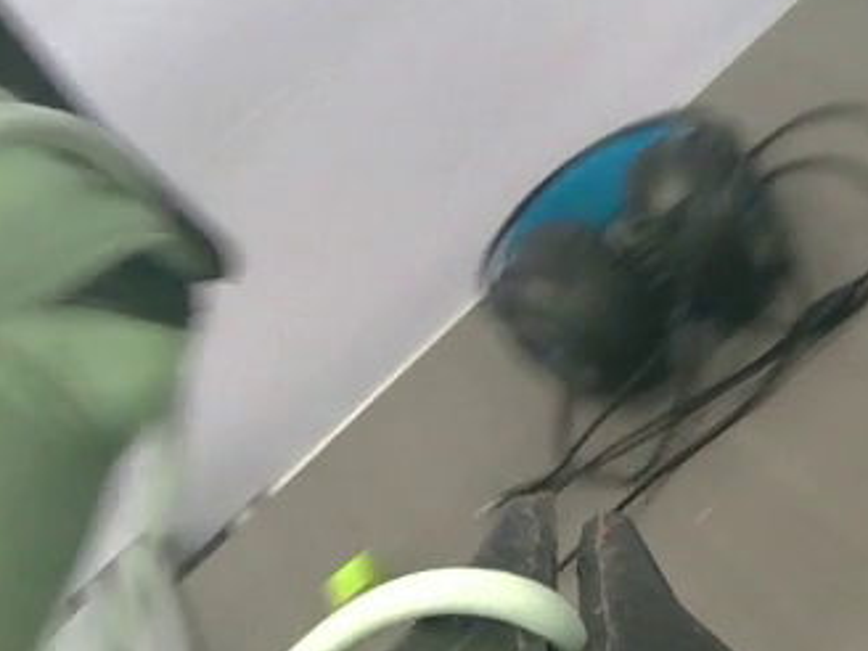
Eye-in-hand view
Relative to the black headphones at <641, 250>, how far left/right, up/down and forward/back is the ear cushion at <578, 308>, using the camera's directions? left 0.032 metres / down 0.030 metres / back 0.002 metres
if the fingers only open to 0.07 metres, is the ear cushion at <578, 308> narrow enough for them? Yes or no? no
